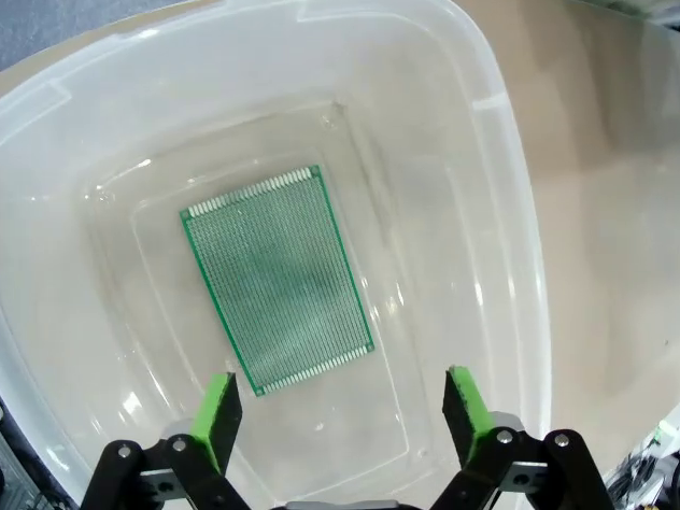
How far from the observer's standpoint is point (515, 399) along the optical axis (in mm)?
293

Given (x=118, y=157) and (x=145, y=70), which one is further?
(x=118, y=157)

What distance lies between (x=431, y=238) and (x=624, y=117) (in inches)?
9.53

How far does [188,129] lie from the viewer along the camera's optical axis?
0.187 metres

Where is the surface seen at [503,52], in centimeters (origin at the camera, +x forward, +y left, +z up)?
(23.0, -11.4, 14.3)

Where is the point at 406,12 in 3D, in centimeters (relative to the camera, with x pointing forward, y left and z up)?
(11.3, -2.2, 8.3)

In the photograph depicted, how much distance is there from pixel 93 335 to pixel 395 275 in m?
0.187

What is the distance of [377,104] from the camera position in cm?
21.0

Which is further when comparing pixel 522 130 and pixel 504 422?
pixel 522 130

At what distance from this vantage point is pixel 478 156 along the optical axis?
141 mm

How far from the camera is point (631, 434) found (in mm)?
397

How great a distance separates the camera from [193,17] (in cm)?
9.9

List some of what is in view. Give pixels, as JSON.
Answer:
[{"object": "clear box", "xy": [503, 211]}]

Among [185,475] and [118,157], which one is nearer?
[185,475]

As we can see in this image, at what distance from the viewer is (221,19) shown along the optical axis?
0.337ft

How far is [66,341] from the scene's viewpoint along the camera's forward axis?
0.187 meters

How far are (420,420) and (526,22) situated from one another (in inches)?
12.23
